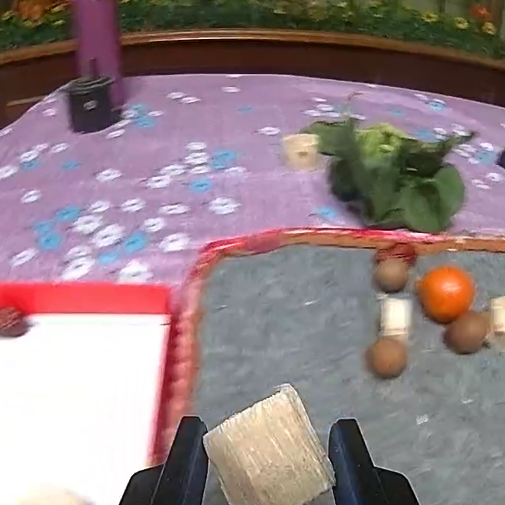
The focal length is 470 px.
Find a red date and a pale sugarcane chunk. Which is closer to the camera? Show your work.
Red date: at (7, 322), depth ≈ 25.5 cm
Pale sugarcane chunk: at (269, 467), depth ≈ 10.2 cm
Comparison: 10.2 < 25.5
Answer: pale sugarcane chunk
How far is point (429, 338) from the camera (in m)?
0.275
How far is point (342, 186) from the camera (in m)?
0.393
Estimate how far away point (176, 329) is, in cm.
26.4
